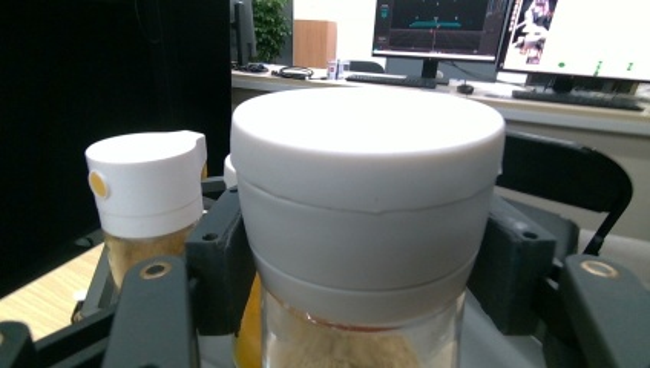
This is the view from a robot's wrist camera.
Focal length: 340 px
What's the minimum gripper opening that fits around the white cap?

I'd put it at 5.1 centimetres.

How far from the camera would you say the white cap is?

About 5.4 centimetres from the camera.

